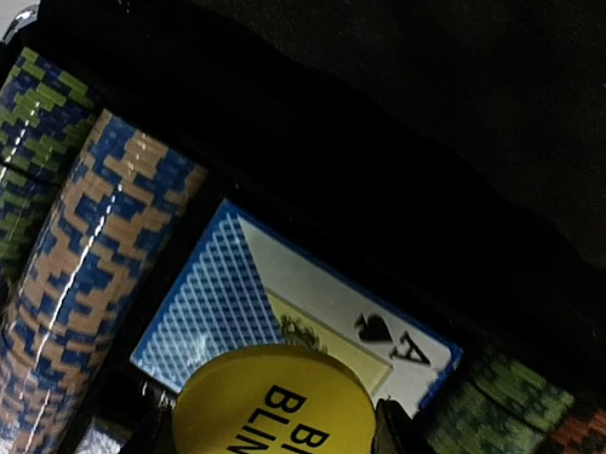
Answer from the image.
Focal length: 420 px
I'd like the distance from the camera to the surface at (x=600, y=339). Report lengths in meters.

0.108 m

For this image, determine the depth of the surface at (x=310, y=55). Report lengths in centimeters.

10.4 cm

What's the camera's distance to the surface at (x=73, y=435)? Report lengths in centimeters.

13.0 cm

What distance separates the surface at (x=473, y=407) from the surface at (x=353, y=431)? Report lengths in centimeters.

4.7 cm

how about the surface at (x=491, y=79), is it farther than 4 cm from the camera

yes

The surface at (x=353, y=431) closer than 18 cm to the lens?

yes

